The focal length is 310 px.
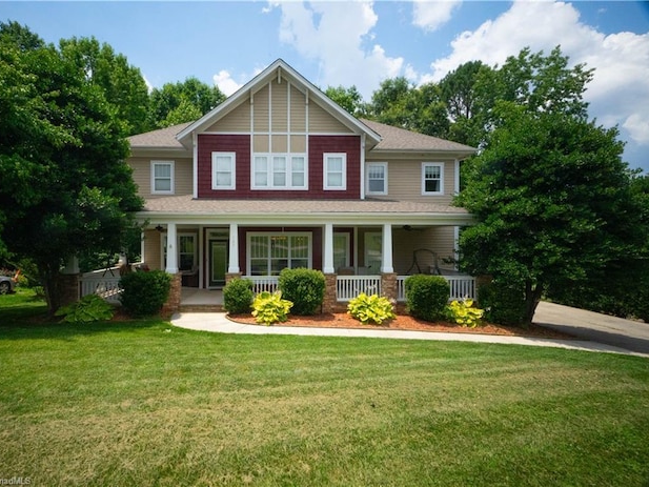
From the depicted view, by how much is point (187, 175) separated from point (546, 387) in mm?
14873

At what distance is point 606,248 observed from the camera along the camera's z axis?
862 centimetres

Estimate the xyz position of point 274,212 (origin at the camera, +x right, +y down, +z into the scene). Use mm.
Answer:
(-1693, -1027, 10441)

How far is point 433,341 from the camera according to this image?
8090mm

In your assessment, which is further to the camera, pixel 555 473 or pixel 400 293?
pixel 400 293

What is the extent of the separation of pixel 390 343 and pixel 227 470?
17.3 ft

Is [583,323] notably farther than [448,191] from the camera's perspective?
No

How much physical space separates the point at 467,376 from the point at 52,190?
1080cm

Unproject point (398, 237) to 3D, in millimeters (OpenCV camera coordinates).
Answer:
(3711, -327, 15795)

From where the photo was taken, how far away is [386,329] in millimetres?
9196

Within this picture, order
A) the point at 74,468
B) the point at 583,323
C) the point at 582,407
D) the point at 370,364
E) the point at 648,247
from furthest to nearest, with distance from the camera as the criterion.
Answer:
the point at 583,323 → the point at 648,247 → the point at 370,364 → the point at 582,407 → the point at 74,468

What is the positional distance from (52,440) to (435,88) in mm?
41992

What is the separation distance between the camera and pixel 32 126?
24.5ft

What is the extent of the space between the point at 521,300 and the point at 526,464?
7.84 meters

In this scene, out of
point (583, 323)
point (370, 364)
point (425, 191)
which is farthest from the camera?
point (425, 191)

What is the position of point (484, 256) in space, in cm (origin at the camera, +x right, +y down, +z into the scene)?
(506, 39, 995)

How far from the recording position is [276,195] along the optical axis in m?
13.0

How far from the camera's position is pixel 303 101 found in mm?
13081

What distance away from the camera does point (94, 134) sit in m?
8.93

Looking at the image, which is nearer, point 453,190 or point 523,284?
point 523,284

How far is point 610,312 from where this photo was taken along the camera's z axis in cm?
1492

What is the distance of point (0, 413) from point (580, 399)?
8070mm

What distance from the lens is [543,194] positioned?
9264 mm
